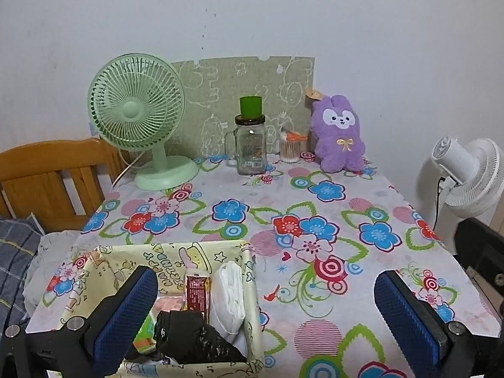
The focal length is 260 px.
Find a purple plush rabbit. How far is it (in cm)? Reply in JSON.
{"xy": [336, 134], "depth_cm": 63.4}
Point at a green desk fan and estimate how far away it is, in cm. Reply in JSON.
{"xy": [138, 117], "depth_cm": 46.2}
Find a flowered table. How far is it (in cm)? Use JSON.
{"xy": [304, 219], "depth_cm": 48.3}
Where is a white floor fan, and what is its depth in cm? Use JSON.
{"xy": [469, 177], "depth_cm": 64.6}
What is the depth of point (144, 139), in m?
0.501
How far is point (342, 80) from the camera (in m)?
0.680
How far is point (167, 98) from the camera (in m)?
0.471
